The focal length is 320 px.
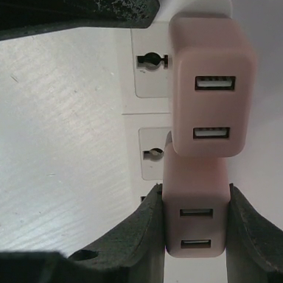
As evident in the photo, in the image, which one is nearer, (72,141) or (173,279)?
(72,141)

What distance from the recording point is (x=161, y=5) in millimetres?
125

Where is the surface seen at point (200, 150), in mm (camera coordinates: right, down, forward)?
(20, 3, 107)

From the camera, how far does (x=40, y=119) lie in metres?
0.192

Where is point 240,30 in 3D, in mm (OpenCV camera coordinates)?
(33, -37, 102)

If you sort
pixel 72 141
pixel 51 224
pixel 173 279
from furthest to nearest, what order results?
pixel 173 279 → pixel 51 224 → pixel 72 141

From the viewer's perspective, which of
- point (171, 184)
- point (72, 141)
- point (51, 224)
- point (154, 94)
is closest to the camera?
point (171, 184)

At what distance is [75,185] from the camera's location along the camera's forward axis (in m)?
0.219

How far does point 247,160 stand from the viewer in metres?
0.204

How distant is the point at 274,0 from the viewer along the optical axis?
14.9 centimetres

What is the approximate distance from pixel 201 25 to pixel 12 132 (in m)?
0.134

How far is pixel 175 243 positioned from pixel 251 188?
0.112 meters

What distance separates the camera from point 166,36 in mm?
132

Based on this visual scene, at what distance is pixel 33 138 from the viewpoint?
19.9 cm

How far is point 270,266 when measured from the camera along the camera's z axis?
0.183 ft

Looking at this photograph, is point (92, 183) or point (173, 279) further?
point (173, 279)

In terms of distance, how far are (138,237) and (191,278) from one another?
0.733ft

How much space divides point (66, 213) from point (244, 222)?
16.5 centimetres

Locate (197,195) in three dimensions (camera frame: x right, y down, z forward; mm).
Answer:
(21, 20, 113)

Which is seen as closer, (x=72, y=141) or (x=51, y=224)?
(x=72, y=141)

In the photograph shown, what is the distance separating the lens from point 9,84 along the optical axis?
0.181 m

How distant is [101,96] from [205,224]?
0.097m

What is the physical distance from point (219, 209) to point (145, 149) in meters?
0.060
